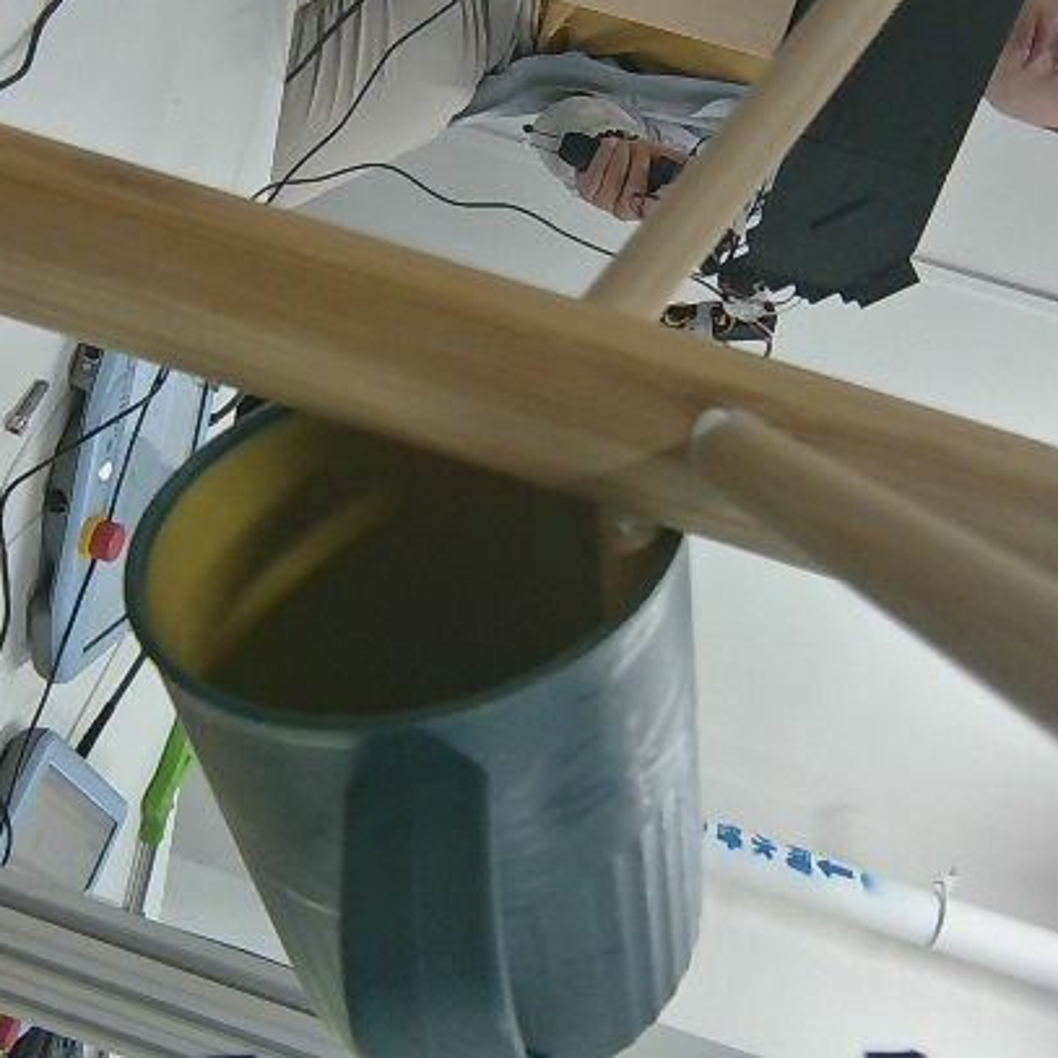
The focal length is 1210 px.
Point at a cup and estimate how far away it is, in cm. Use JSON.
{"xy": [448, 739], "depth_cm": 12.6}
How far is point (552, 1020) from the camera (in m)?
0.153
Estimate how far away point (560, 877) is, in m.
0.141
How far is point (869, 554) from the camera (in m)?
0.108
